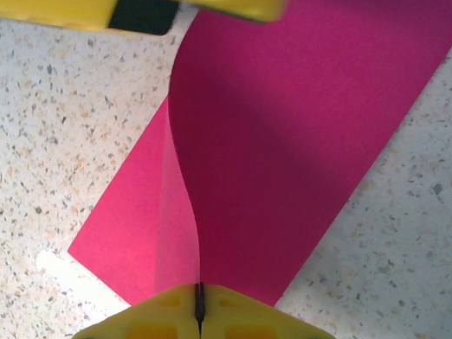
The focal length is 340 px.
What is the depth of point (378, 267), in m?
0.136
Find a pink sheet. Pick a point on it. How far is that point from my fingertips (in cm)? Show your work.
Where the fingertips would meet: at (201, 303), depth ≈ 9.3 cm
Pink sheet: at (286, 108), depth ≈ 14.8 cm
Forward = object depth - fingertip depth = 14.8 - 9.3 = 5.5 cm
Right of the fingertips ≈ 3.8 cm
Down from the fingertips ≈ -6.5 cm
Straight-line distance = sqrt(forward^2 + right^2 + down^2) = sqrt(5.5^2 + 3.8^2 + (-6.5)^2) = 9.3 cm
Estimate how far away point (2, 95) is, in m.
0.185
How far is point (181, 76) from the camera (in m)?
0.161
